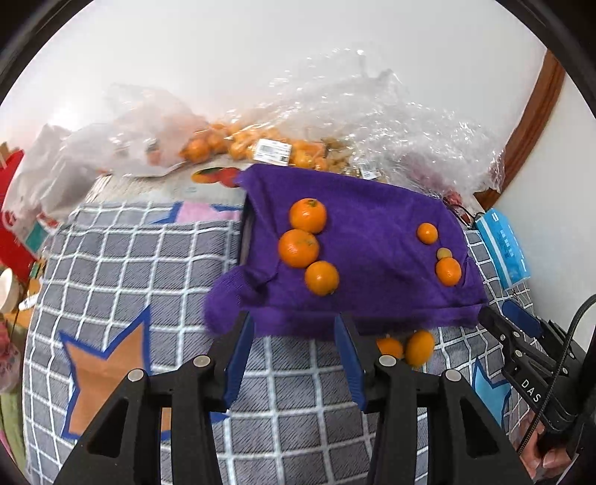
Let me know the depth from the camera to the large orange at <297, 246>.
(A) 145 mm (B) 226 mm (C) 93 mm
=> (B)
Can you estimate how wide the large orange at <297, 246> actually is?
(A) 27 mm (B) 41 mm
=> (B)
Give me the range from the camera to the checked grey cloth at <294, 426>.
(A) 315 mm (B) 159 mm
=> (B)
